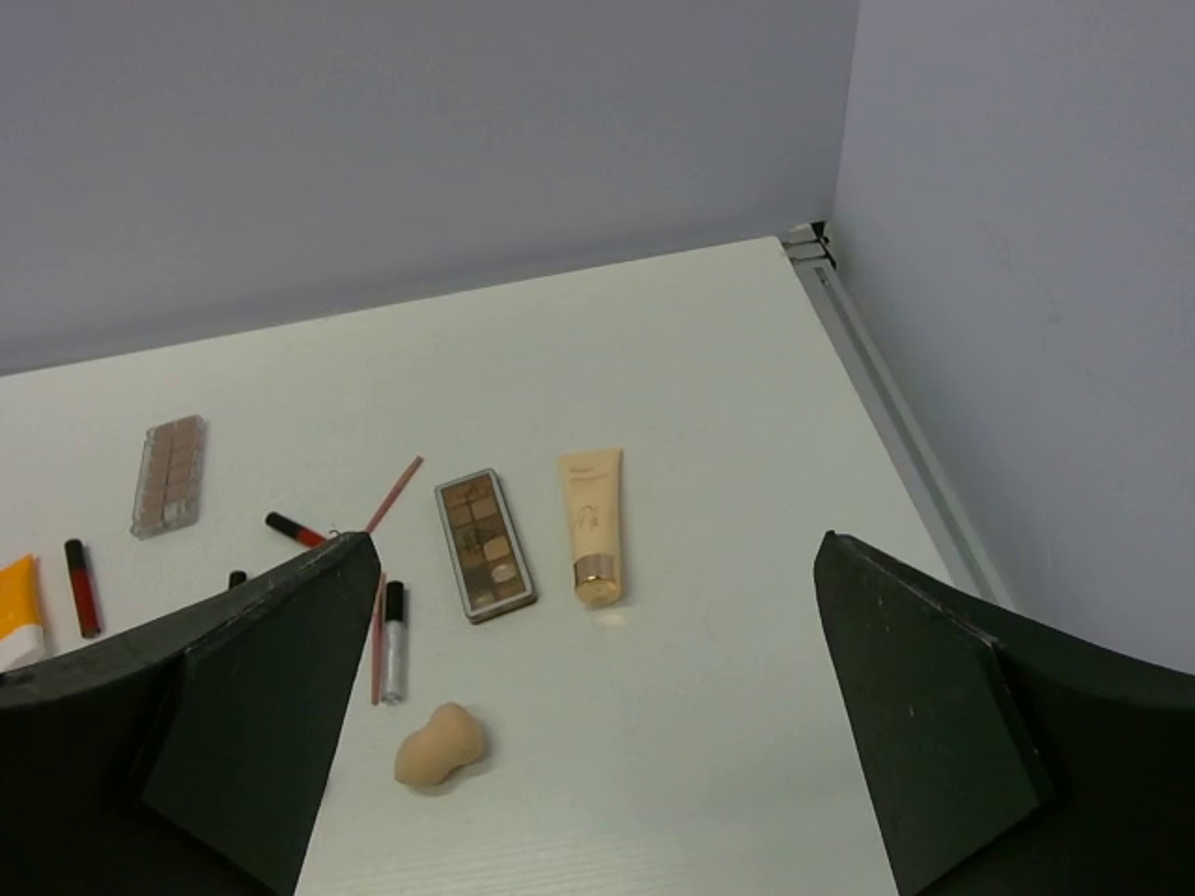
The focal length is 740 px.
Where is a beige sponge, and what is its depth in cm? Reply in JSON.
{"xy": [443, 749], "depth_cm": 43.9}
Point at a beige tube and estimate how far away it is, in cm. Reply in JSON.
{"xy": [592, 525], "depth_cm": 53.2}
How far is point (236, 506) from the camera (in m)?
0.624
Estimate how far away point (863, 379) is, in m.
0.649
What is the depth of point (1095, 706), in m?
0.065
